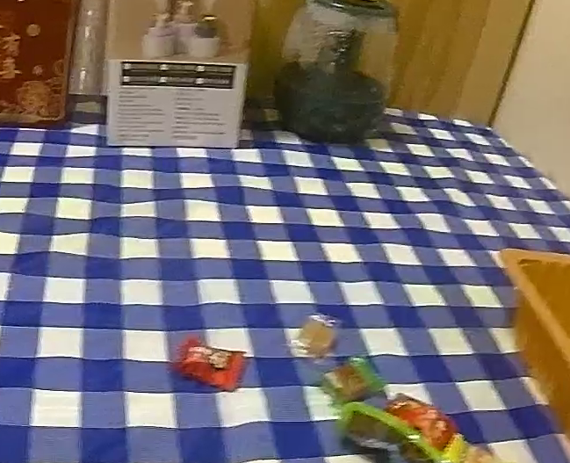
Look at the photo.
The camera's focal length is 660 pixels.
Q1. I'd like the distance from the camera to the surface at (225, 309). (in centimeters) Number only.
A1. 45.8

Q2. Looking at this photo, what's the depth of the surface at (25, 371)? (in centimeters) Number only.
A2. 37.0

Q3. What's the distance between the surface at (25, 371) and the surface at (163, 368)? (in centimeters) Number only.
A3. 8.7

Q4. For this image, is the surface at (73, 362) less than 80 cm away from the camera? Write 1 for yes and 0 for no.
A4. 1

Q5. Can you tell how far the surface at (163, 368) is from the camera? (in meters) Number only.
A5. 0.398

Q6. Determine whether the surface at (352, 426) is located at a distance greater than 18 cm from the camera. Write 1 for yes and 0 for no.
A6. 1

